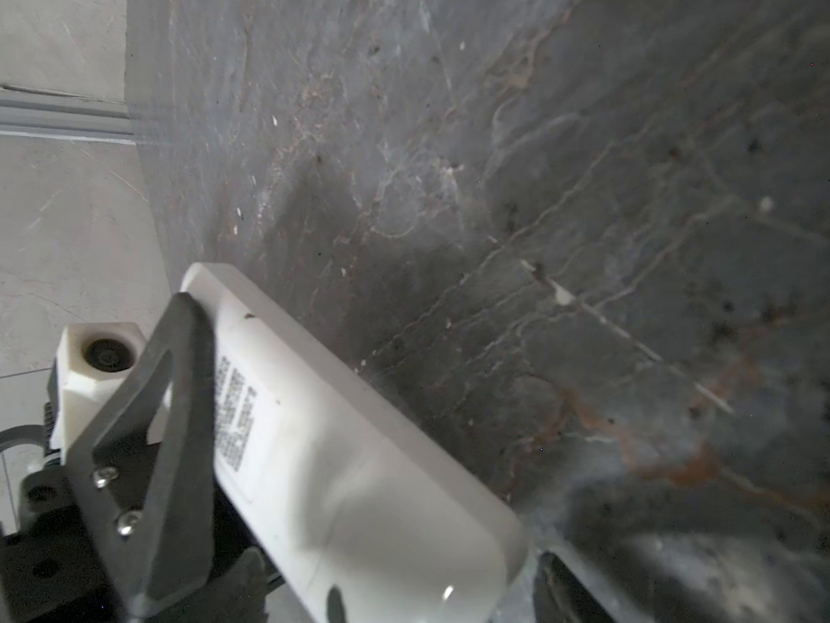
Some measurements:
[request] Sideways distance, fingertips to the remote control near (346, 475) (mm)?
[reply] left: 11
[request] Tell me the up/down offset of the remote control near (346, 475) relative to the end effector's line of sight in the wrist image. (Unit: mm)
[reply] up: 17
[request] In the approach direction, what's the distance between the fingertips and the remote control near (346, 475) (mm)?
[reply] 10
